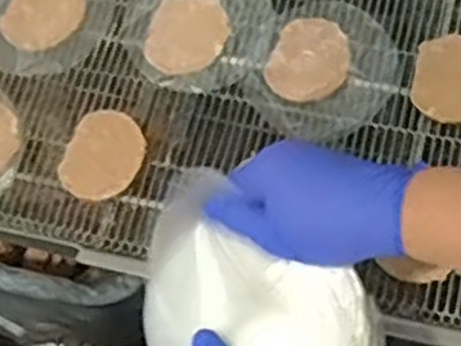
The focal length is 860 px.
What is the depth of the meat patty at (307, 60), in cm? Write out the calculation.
Endpoints: (265, 64), (351, 64)
Actual size ≈ 6.8 cm
Size in the image = 351 - 265 = 86 px
Distance from the camera = focal length * actual size / size in the image = 860 * 6.8 / 86 = 68.0 cm
